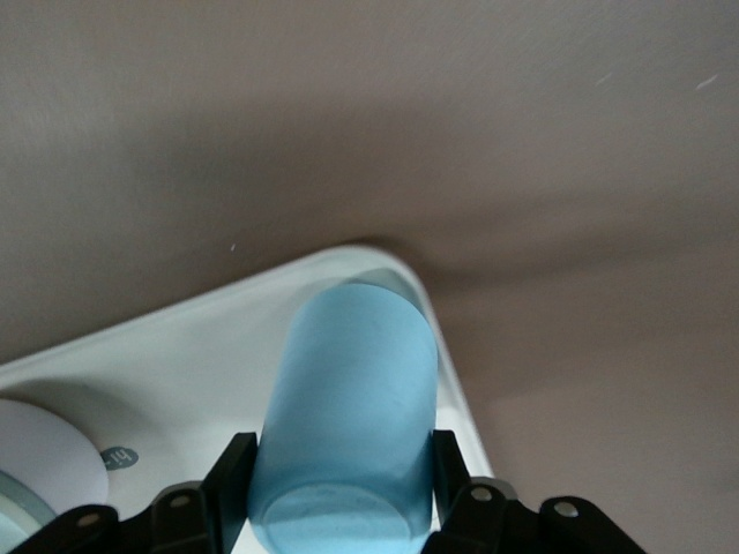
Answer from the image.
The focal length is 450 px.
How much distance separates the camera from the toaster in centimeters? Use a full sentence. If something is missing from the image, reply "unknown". unknown
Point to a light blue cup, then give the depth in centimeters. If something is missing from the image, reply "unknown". (348,404), 13.3 centimetres
